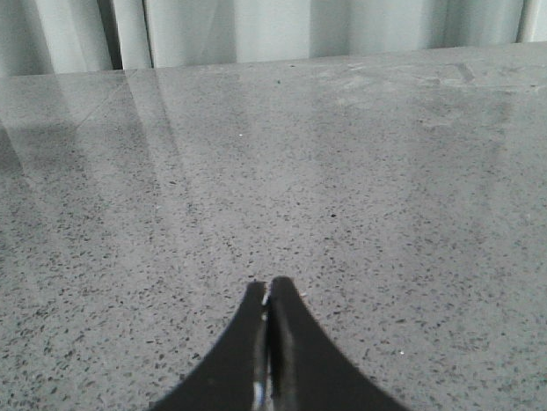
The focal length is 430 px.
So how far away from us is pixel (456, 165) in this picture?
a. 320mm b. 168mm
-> a
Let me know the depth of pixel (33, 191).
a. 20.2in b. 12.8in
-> b
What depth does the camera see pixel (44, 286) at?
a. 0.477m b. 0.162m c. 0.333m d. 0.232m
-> d
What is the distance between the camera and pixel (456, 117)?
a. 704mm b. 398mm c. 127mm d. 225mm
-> b
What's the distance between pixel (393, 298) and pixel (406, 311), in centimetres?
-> 0.9cm
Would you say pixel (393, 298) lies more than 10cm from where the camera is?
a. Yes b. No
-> a
